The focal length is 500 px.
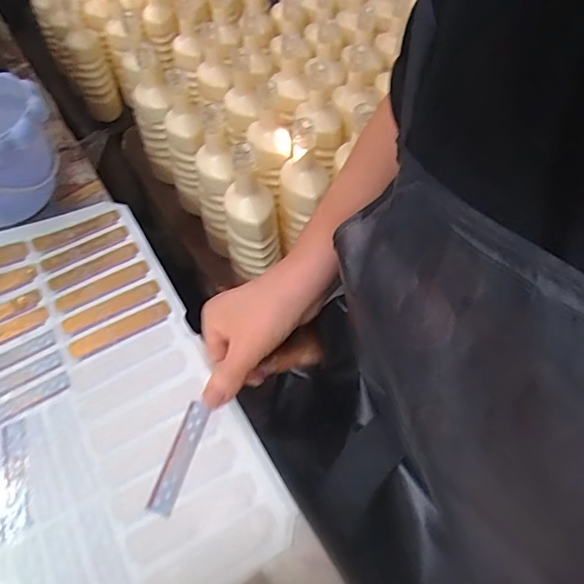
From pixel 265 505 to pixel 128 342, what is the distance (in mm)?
183

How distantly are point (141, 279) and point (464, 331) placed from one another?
13.36 inches

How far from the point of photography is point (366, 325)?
0.935 feet

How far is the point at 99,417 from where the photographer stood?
1.297ft

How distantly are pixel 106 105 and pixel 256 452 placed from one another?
3.234 feet

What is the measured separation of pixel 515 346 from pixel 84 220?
46.0 centimetres

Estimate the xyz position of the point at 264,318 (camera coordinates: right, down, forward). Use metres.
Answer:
(-0.021, 0.020, 0.375)

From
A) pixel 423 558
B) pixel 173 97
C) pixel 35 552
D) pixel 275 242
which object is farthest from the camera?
pixel 173 97

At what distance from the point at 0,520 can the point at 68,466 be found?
5.4 cm

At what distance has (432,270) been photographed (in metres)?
0.236

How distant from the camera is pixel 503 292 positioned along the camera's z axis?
0.692 feet

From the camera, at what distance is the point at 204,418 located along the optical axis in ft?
1.296

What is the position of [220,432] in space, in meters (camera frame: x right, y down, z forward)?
(-0.056, 0.108, 0.389)

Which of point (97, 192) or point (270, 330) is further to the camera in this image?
point (97, 192)

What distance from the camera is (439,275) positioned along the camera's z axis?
0.233 m

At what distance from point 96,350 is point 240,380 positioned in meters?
0.147

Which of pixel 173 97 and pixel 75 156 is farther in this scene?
pixel 173 97

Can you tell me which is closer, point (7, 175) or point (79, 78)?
point (7, 175)

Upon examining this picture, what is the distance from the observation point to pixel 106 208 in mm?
541

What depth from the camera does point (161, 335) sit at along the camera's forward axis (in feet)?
1.449

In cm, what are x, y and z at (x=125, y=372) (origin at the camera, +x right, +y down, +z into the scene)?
(-14.2, 6.8, 41.9)

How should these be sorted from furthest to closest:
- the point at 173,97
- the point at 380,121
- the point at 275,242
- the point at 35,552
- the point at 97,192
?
the point at 173,97, the point at 275,242, the point at 97,192, the point at 380,121, the point at 35,552

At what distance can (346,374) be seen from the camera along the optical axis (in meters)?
0.384
